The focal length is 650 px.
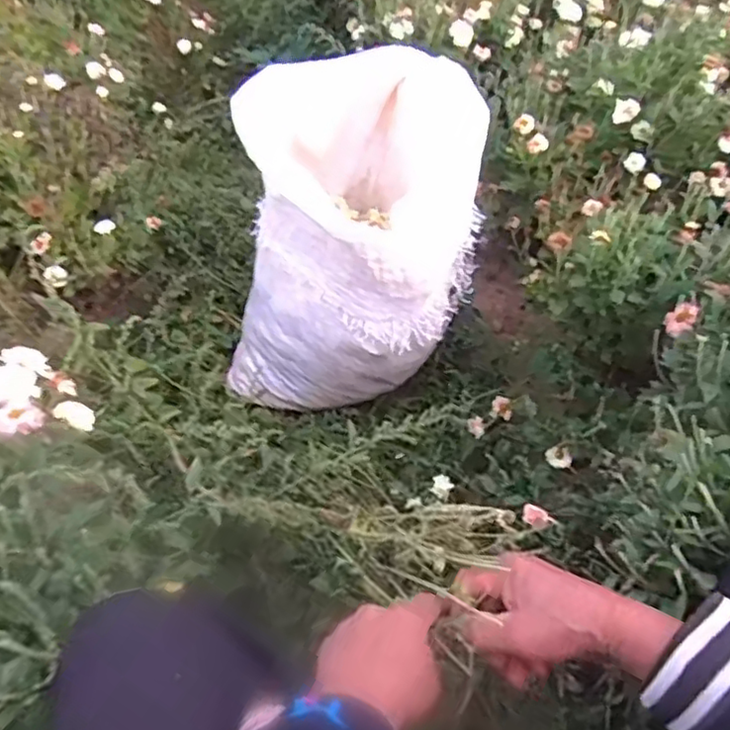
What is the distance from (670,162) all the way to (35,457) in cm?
85.4

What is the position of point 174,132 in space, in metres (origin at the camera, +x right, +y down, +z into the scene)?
(-0.441, -0.540, 1.502)

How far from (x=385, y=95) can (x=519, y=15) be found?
56.5 cm

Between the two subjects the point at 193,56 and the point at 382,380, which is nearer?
the point at 382,380

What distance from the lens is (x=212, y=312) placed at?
1.082 metres

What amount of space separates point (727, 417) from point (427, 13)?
932 mm

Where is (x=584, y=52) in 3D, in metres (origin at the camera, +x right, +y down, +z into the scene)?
(0.322, -0.459, 0.952)

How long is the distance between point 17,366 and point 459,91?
583 millimetres

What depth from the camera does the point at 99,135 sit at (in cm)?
92.9

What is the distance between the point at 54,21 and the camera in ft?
3.586

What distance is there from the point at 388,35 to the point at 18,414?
0.949 meters

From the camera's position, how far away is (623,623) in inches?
15.28

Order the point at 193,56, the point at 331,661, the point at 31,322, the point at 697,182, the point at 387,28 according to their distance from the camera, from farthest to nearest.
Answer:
the point at 193,56 → the point at 387,28 → the point at 31,322 → the point at 697,182 → the point at 331,661

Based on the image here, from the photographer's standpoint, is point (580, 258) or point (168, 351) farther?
point (168, 351)

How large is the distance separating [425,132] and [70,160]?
0.485 metres

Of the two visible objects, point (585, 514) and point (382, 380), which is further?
point (382, 380)

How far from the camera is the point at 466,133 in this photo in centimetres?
81.0

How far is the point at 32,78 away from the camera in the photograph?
91.6 cm

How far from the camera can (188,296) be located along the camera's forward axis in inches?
41.54

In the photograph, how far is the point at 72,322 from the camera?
0.763 m

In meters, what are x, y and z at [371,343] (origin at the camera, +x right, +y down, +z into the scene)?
(0.008, -0.026, 0.795)

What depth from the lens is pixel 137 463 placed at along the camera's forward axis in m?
0.797

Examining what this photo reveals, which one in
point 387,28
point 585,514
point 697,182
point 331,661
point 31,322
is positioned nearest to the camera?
point 331,661
